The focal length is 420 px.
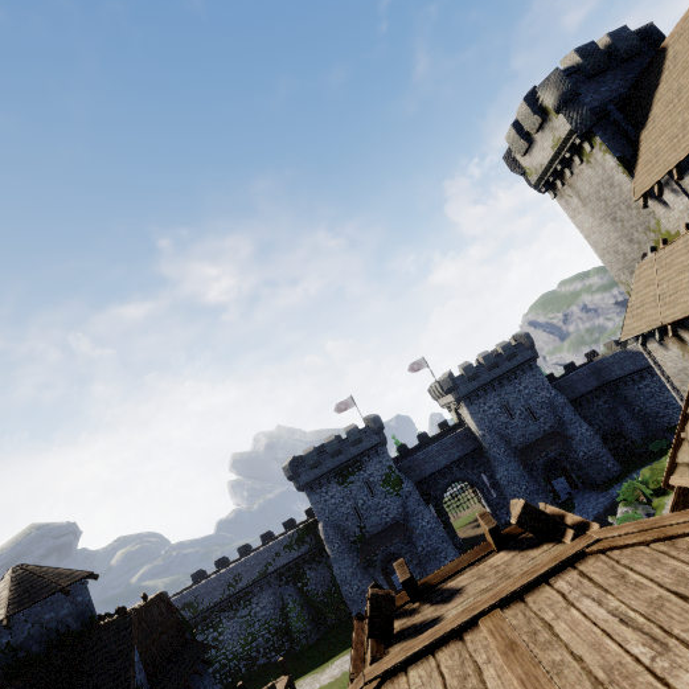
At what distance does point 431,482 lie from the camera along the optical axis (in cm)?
4912

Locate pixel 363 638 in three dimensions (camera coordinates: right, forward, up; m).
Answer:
(0.24, 5.18, -3.45)

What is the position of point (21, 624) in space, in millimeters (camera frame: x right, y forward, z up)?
(-15743, 22168, -13665)

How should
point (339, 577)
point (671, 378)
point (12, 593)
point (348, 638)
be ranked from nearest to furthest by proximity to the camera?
point (671, 378) < point (12, 593) < point (348, 638) < point (339, 577)

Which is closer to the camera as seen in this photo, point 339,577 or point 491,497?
point 339,577

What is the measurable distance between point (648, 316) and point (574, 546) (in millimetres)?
21100

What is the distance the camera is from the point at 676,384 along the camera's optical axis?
21.4 m

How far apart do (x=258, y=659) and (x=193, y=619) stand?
7.99 metres

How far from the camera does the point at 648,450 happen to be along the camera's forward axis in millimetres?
45023

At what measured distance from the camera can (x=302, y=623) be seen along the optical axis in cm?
4544

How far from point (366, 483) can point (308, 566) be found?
452 inches

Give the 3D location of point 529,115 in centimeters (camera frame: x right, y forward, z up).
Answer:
(1108, 2407, 1365)

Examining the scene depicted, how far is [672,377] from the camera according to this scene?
21.4m

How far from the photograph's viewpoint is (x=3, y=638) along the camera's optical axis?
21.8 metres

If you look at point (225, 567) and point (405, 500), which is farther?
point (225, 567)

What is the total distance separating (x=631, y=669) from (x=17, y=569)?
102ft

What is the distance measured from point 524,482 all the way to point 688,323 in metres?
30.1

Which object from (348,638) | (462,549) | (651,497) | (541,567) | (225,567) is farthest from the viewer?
(225,567)

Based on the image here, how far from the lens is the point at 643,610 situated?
3149 mm

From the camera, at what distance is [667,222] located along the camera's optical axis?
67.2 feet

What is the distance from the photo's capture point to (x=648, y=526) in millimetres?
3979

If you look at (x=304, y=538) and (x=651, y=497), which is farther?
(x=304, y=538)

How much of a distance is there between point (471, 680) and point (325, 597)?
165 ft
